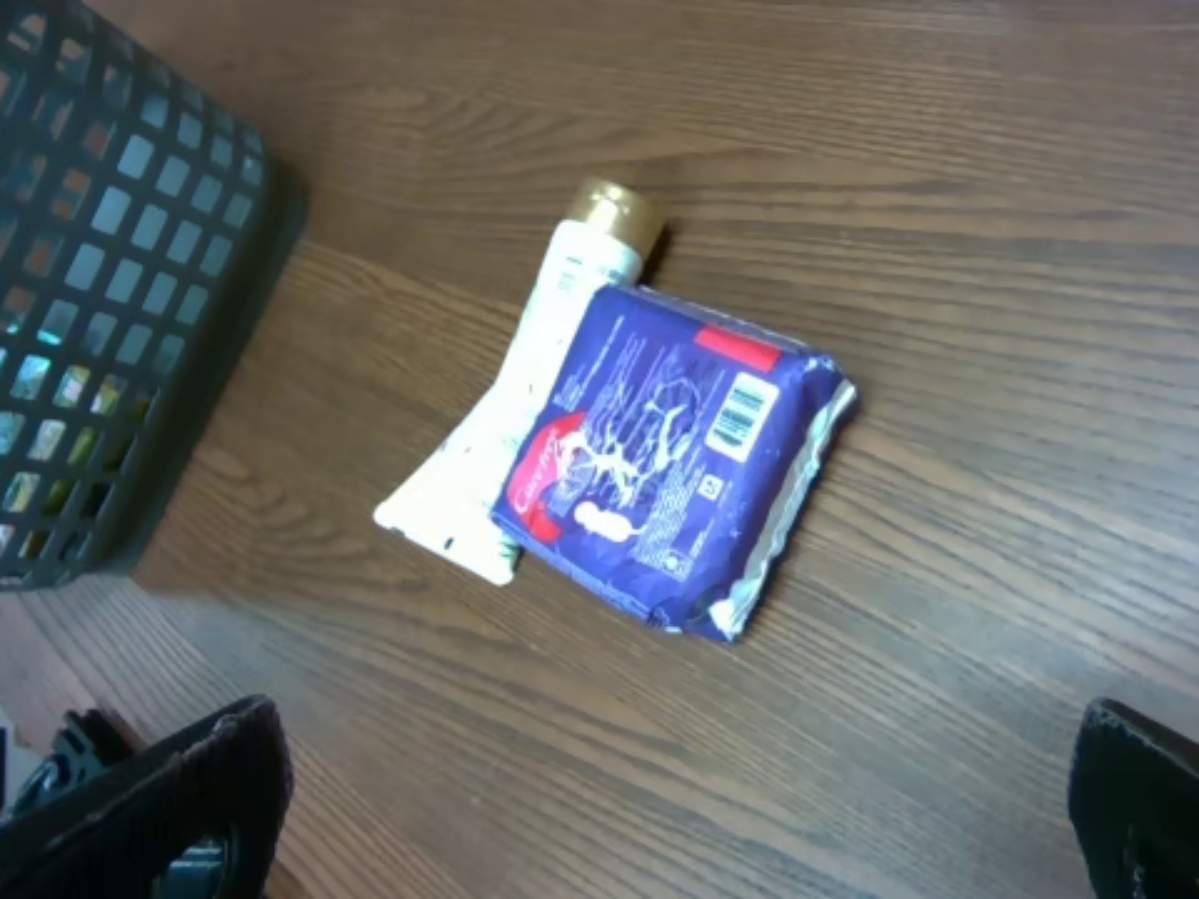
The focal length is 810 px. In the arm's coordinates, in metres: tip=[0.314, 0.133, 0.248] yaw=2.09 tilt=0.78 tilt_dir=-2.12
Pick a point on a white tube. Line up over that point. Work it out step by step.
White tube: at (508, 398)
Going straight down, the gripper lands at: (958, 673)
Offset right in the picture ≈ -0.208 m
Offset up in the picture ≈ 0.132 m
Picture right, in the arm's axes = (cos(yaw), sin(yaw)) = (cos(2.09), sin(2.09)) = (-0.496, 0.868)
Picture up, in the arm's axes = (-sin(yaw), cos(yaw)) = (-0.868, -0.496)
Move = offset right * picture right + offset up * picture up = -0.208 * (-0.496, 0.868) + 0.132 * (-0.868, -0.496) = (-0.011, -0.246) m
Target = tip + move = (0.314, 0.133) + (-0.011, -0.246) = (0.303, -0.113) m
Distance to move = sqrt((-0.011)^2 + (-0.246)^2) = 0.246 m
Lined up already (within 0.02 m)? 0.246 >= 0.02, so no
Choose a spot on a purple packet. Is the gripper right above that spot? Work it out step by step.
Purple packet: at (660, 450)
Going straight down, the gripper lands at: (958, 673)
Offset right in the picture ≈ -0.106 m
Offset up in the picture ≈ 0.089 m
Picture right, in the arm's axes = (cos(yaw), sin(yaw)) = (cos(2.09), sin(2.09)) = (-0.496, 0.868)
Picture up, in the arm's axes = (-sin(yaw), cos(yaw)) = (-0.868, -0.496)
Move = offset right * picture right + offset up * picture up = -0.106 * (-0.496, 0.868) + 0.089 * (-0.868, -0.496) = (-0.025, -0.136) m
Target = tip + move = (0.314, 0.133) + (-0.025, -0.136) = (0.289, -0.003) m
Distance to move = sqrt((-0.025)^2 + (-0.136)^2) = 0.138 m
Lined up (within 0.02 m)? 0.138 >= 0.02, so no
